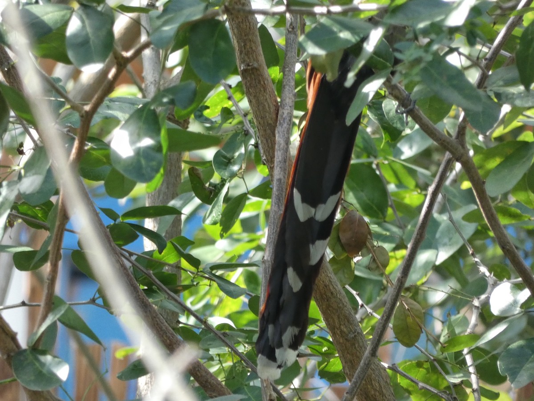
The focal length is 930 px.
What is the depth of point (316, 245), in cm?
77.6
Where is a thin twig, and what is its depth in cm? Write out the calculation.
Location: (53, 263)
Edges: (38, 343), (62, 193)
Size in pixels = sqrt((62 - 38)^2 + (343 - 193)^2) = 152 px
Actual size ≈ 10.6 cm
Depth = focal length * actual size / size in pixels = 930 * 10.6 / 152 = 64.9 cm
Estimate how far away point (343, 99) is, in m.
0.786
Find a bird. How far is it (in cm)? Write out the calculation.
Location: (309, 213)
Edges: (269, 379), (346, 53)
Size in pixels = sqrt((346 - 269)^2 + (379 - 53)^2) = 335 px
Actual size ≈ 28.2 cm
Depth = focal length * actual size / size in pixels = 930 * 28.2 / 335 = 78.3 cm
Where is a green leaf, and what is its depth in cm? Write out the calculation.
Location: (460, 93)
Edges: (427, 63), (495, 123)
Size in pixels = sqrt((495 - 427)^2 + (123 - 63)^2) = 91 px
Actual size ≈ 5.5 cm
Depth = focal length * actual size / size in pixels = 930 * 5.5 / 91 = 56.2 cm
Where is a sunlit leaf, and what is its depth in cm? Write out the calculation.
Location: (138, 146)
Edges: (134, 180), (143, 106)
Size in pixels = sqrt((143 - 134)^2 + (180 - 106)^2) = 75 px
Actual size ≈ 4.6 cm
Depth = focal length * actual size / size in pixels = 930 * 4.6 / 75 = 57.0 cm
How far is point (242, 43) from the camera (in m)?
0.821
